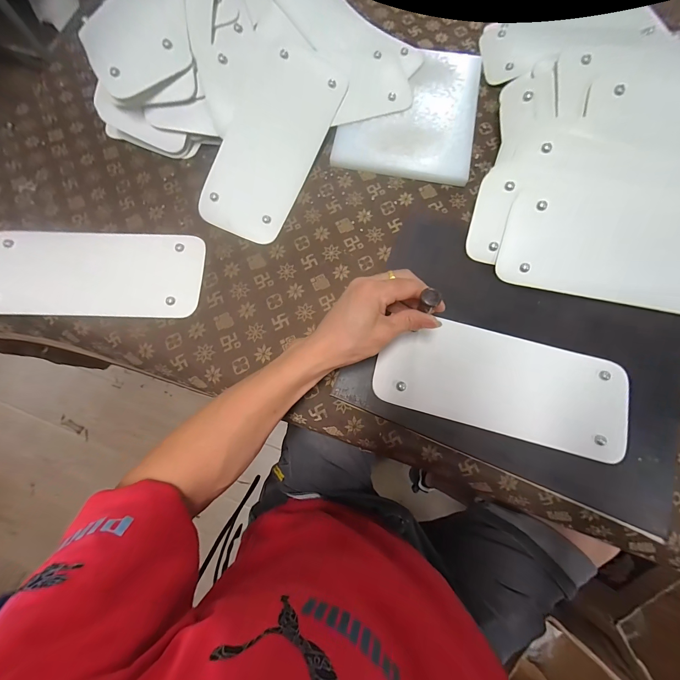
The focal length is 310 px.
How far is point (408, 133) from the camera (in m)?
0.463
